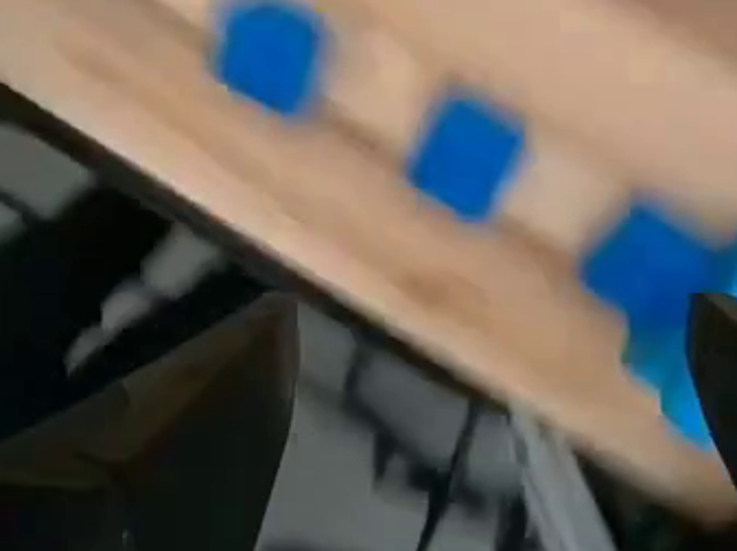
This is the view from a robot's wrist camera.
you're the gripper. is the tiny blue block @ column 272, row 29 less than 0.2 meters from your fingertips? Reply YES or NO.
YES

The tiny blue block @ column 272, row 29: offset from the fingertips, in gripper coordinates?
0.067 meters to the left, 0.024 meters up and 0.154 meters forward

